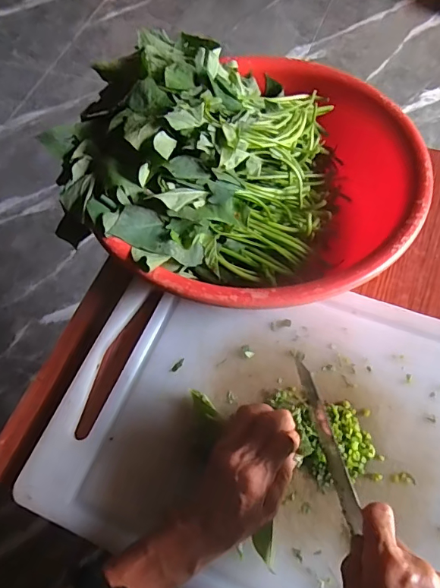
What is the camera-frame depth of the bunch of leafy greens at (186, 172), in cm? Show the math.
Edge pixels: (38, 138), (322, 138)
True size across the line of sight ≈ 29.4 cm
Size in pixels = 322 - 38 = 284 px
Focal length ≈ 450 px
Distance = focal length × true size / size in pixels = 450 × 29.4 / 284 = 46.6 cm
